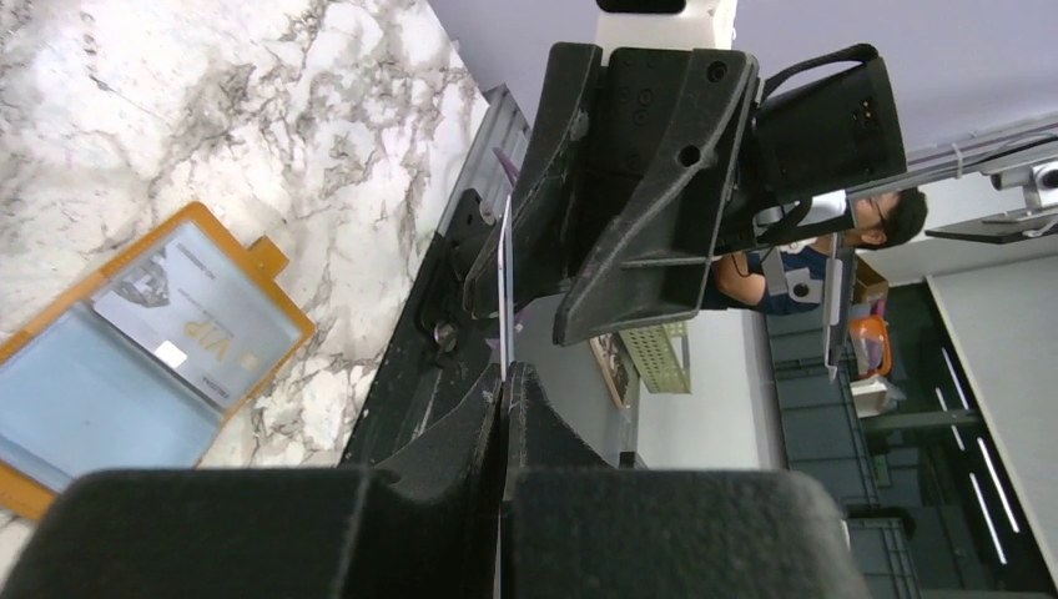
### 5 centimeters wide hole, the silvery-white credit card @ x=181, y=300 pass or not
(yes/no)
no

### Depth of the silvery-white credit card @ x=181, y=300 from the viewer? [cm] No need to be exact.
28 centimeters

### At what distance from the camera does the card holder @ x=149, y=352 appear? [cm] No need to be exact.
27 centimeters

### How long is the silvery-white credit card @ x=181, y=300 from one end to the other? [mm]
91 millimeters

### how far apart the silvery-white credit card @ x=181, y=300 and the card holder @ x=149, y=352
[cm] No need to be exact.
3 centimeters

